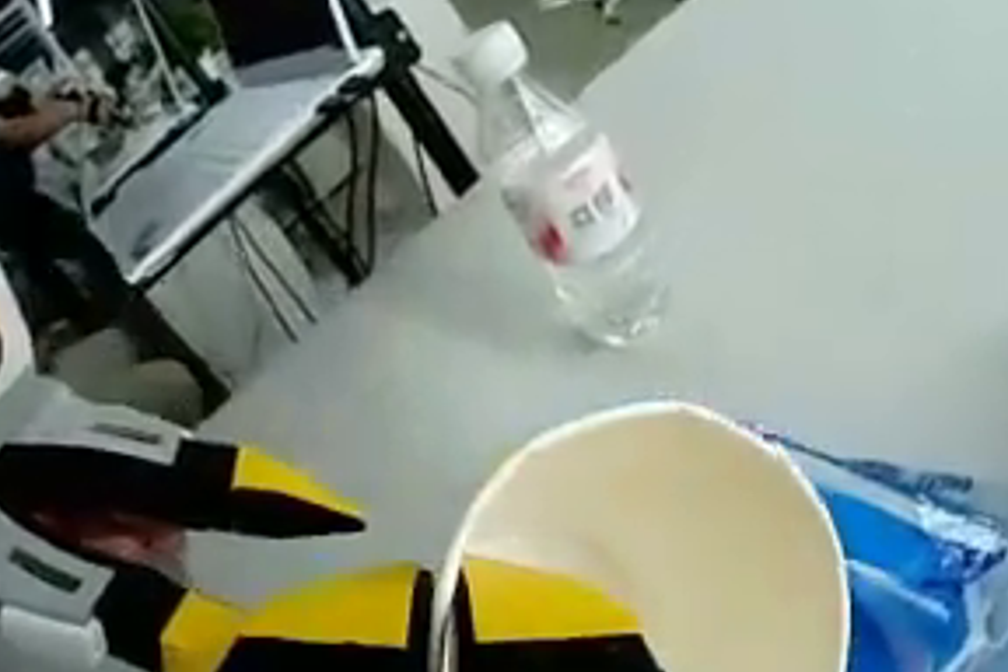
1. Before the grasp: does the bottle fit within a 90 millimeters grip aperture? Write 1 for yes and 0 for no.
1
